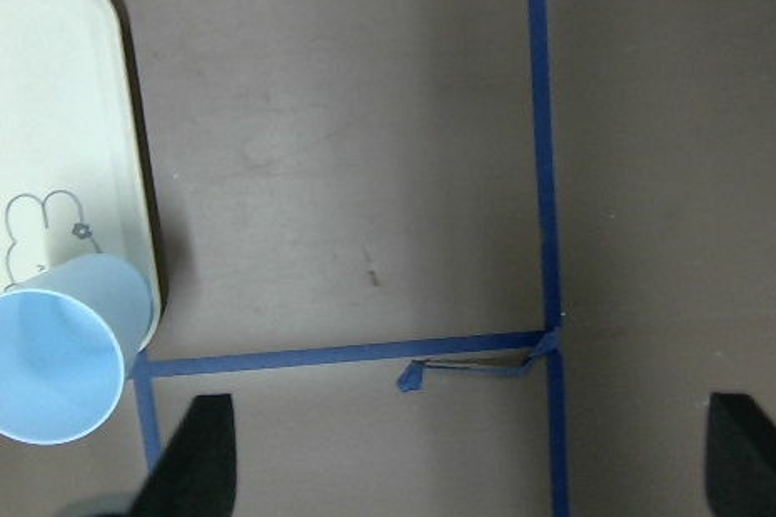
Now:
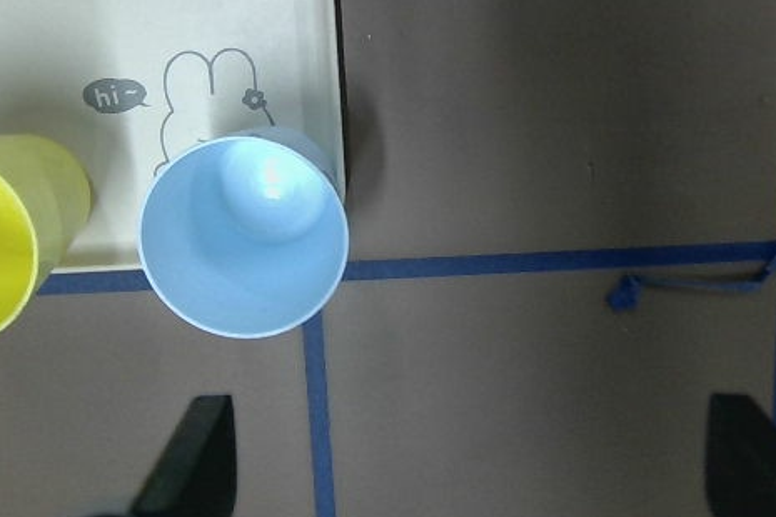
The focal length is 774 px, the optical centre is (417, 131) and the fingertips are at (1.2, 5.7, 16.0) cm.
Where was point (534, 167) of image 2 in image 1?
[327, 276]
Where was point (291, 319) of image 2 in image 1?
[89, 425]
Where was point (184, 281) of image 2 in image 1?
[0, 399]
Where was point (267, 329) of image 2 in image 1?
[70, 435]
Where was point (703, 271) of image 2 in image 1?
[479, 357]
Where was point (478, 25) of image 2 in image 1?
[268, 162]
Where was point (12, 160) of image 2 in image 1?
out of view
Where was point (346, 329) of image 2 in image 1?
[175, 417]
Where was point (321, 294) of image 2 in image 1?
[109, 404]
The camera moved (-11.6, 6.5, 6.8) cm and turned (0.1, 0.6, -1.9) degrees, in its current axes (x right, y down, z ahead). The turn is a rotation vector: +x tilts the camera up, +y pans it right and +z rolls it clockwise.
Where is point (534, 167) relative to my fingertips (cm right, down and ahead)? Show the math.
In image 1: (327, 276)
Lens distortion: small
Corrected for the turn = (327, 276) rotated by (-0.1, -0.6, 1.9) degrees = (314, 274)
Shift in x = 314 - 534 = -220 px
Pixels from centre = 314 - 417 = -103 px
Depth = (focal length · move right - pixels from centre · move ahead) / shift = (774 · (-11.6) - (-103) · 6.8) / (-220) = (-8978.4 - (-700.4)) / (-220) = -8278 / (-220) = 37.6 cm
Right of the camera = (x - centre x) · depth / focal length = (534 - 417) · 37.6 / 774 = 5.7 cm
Down from the camera = (y - centre y) · depth / focal length = (167 - 131) · 37.6 / 774 = 1.7 cm
From the fingertips = (right, down, depth) - fingertips = (5.7, 1.7, 37.6) - (1.2, 5.7, 16.0) = (4.5, -4.0, 21.6) cm
Between the fingers? no
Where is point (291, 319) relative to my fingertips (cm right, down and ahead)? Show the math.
In image 1: (89, 425)
Lens distortion: small
Corrected for the turn = (89, 425) rotated by (-0.1, -0.6, 1.9) degrees = (70, 417)
Shift in x = 70 - 291 = -221 px
Pixels from centre = 70 - 417 = -347 px
Depth = (focal length · move right - pixels from centre · move ahead) / shift = (774 · (-11.6) - (-347) · 6.8) / (-221) = (-8978.4 - (-2359.6)) / (-221) = -6618.8 / (-221) = 29.9 cm
Right of the camera = (x - centre x) · depth / focal length = (291 - 417) · 29.9 / 774 = -4.9 cm
Down from the camera = (y - centre y) · depth / focal length = (319 - 131) · 29.9 / 774 = 7.3 cm
From the fingertips = (right, down, depth) - fingertips = (-4.9, 7.3, 29.9) - (1.2, 5.7, 16.0) = (-6.1, 1.6, 13.9) cm
Between the fingers? no
